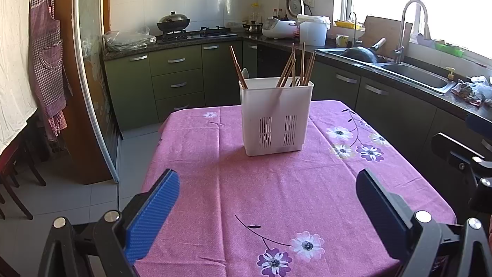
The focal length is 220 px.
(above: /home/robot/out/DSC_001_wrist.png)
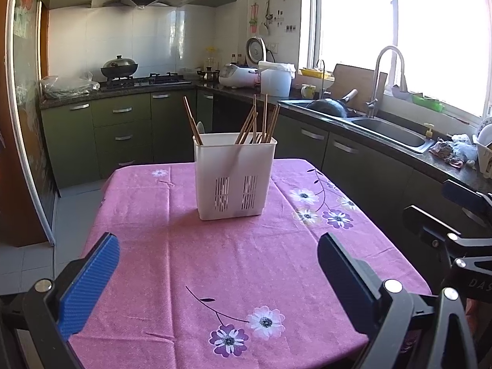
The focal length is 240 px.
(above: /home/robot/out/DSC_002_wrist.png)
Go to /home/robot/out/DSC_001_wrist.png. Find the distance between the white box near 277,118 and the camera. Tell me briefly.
About 17.1 inches.
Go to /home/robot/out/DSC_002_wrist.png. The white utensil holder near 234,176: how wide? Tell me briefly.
5.4 inches wide.
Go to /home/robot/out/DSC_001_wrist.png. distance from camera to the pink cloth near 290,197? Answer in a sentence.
That's 14.2 inches.
